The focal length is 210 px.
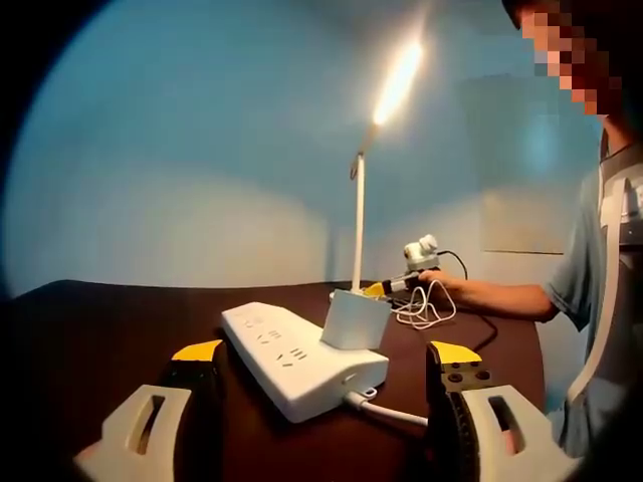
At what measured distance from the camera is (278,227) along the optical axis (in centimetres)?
68.9

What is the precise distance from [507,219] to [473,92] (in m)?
0.553

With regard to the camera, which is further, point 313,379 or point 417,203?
point 417,203

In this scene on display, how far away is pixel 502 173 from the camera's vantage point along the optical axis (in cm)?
51.9

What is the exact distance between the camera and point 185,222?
0.490 metres

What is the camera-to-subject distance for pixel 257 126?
0.607 meters

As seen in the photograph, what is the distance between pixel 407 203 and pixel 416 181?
0.104 metres

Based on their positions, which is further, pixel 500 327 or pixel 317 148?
pixel 317 148

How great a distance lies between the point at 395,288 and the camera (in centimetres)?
43.7

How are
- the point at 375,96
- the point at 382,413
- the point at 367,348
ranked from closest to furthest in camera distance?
1. the point at 382,413
2. the point at 367,348
3. the point at 375,96

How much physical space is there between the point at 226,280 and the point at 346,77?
3.713 ft

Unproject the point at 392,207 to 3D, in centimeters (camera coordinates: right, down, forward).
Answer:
(28.9, -17.8, 90.8)

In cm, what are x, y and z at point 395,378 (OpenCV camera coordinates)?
(6.9, 13.2, 17.8)

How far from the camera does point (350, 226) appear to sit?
2.987 feet

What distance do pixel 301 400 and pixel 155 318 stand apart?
0.297 m

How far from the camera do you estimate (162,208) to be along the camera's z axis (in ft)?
1.442

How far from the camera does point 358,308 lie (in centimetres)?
18.4
